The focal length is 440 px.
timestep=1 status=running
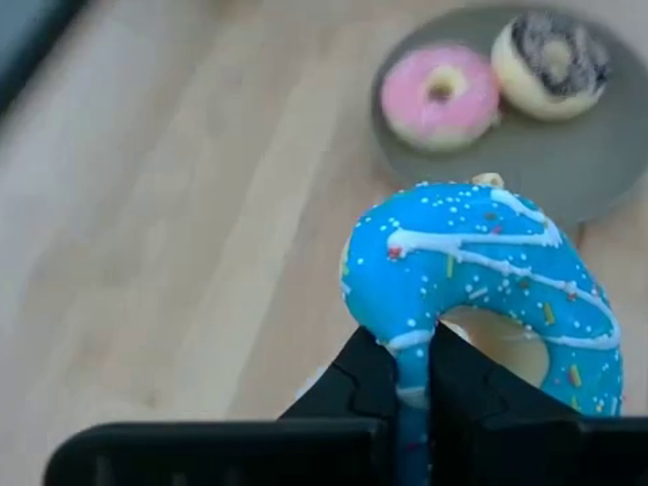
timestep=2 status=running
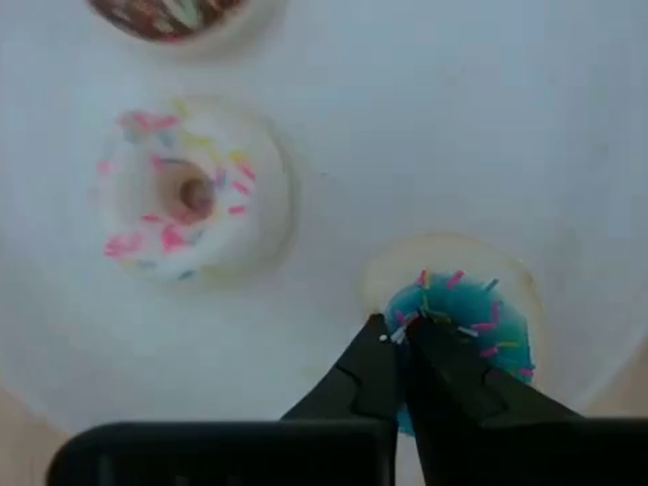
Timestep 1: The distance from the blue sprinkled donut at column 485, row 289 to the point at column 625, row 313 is 23 cm.
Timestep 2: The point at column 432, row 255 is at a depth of 11 cm.
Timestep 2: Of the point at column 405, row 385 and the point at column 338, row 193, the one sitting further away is the point at column 338, row 193.
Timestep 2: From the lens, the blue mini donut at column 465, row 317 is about 11 cm away.
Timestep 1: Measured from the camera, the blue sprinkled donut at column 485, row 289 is 9 cm away.
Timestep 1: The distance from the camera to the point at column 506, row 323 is 10 cm.
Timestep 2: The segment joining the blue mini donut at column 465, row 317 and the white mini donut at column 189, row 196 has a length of 8 cm.
